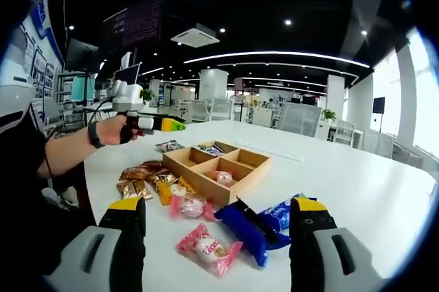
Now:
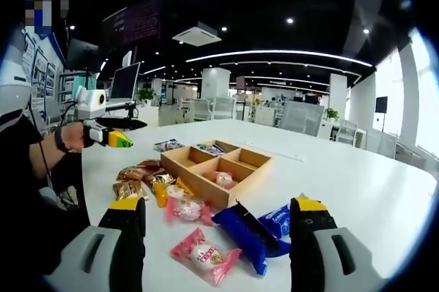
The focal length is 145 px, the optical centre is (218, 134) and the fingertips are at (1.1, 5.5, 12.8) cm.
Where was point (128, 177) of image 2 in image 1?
[131, 177]
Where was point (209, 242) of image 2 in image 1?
[212, 236]
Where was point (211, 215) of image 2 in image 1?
[213, 212]
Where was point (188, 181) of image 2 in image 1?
[190, 180]
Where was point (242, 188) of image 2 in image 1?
[242, 186]
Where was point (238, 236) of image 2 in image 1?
[240, 230]
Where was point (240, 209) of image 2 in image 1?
[241, 205]
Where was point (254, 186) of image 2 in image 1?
[253, 184]
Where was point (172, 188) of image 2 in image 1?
[175, 187]
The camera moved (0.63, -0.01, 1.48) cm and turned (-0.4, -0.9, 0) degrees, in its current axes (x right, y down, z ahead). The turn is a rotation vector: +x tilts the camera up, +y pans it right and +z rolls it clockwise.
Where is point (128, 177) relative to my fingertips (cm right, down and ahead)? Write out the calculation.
Match in image 1: (131, 177)
Lens distortion: too large to triangulate
Depth ≈ 26.0 cm
Right of the camera ≈ -19.5 cm
Down from the camera ≈ 9.5 cm
Offset = (right, down, depth) − fingertips = (-19.5, 9.5, 26.0) − (1.1, 5.5, 12.8) = (-20.6, 4.0, 13.2) cm
Between the fingers? no
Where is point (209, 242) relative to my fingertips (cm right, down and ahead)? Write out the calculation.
Match in image 1: (212, 236)
Lens distortion: too large to triangulate
Depth ≈ 15.5 cm
Right of the camera ≈ -1.2 cm
Down from the camera ≈ 14.8 cm
Offset = (right, down, depth) − fingertips = (-1.2, 14.8, 15.5) − (1.1, 5.5, 12.8) = (-2.3, 9.3, 2.7) cm
Between the fingers? no
